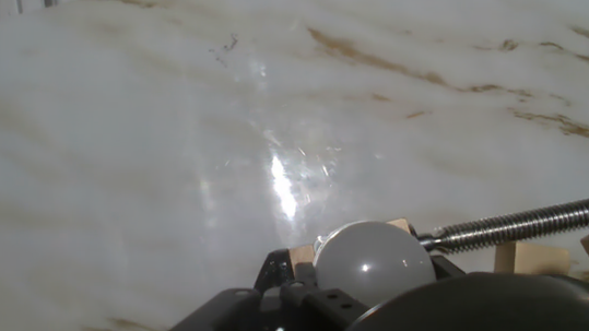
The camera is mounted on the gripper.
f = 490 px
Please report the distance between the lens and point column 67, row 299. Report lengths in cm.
30.7 cm
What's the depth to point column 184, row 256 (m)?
0.309 m
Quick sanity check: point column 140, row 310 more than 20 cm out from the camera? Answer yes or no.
yes
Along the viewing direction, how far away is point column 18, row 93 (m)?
0.328 m
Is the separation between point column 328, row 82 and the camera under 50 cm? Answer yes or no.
yes
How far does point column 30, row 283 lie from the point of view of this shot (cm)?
30.9 cm
